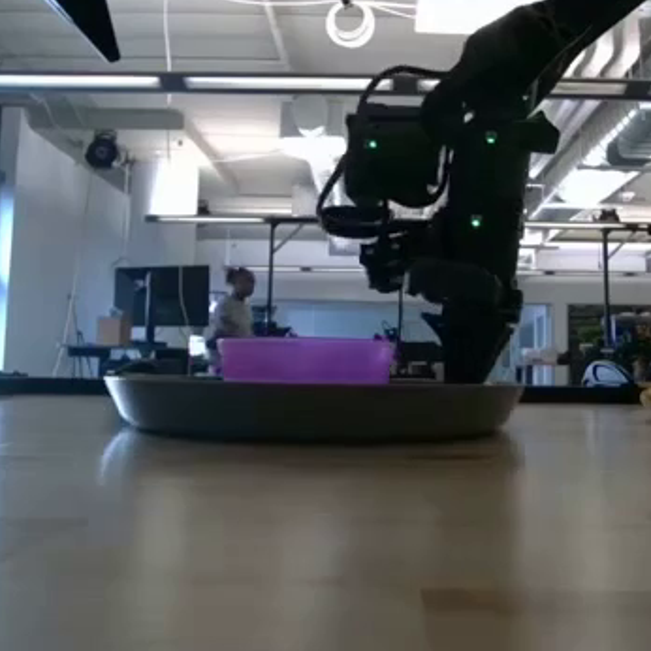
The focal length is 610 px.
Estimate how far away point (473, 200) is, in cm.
42.9
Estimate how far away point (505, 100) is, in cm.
43.3
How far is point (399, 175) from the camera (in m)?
0.448
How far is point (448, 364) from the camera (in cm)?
44.1
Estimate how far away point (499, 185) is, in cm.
42.8
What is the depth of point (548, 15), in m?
0.433
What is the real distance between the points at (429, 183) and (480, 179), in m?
0.046
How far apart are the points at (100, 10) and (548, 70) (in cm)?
35.8
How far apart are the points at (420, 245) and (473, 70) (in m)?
0.124
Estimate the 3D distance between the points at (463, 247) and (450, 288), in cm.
7.5
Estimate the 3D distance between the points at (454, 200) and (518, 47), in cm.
11.1
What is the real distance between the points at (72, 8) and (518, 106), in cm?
35.8
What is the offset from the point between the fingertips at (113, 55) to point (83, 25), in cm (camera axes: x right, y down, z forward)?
-1.3, -1.3, -2.6
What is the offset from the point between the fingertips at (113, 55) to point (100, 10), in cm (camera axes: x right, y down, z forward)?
0.0, -2.6, -2.5
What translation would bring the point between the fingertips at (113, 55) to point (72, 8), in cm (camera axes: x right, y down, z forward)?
-1.7, -2.2, -3.7
